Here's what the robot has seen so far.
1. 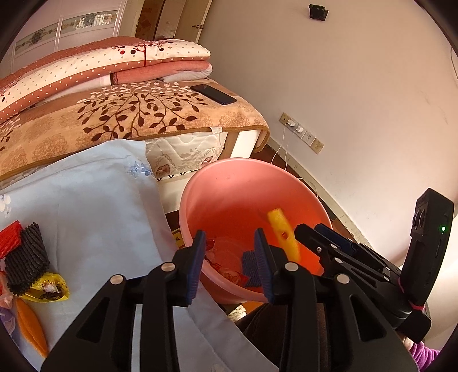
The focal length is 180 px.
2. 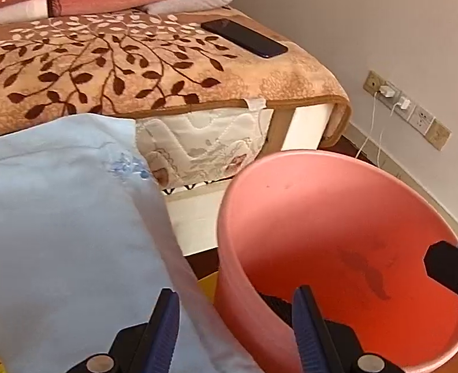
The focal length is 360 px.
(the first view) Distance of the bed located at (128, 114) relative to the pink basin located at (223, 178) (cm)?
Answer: 27.2
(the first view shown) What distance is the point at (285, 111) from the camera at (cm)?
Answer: 125.2
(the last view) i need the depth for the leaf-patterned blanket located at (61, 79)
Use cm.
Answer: 39.0
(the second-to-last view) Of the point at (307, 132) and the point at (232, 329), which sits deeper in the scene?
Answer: point at (307, 132)
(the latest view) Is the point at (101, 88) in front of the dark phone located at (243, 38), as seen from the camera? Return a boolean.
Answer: True
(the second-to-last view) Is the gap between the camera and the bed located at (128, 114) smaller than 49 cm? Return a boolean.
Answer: True
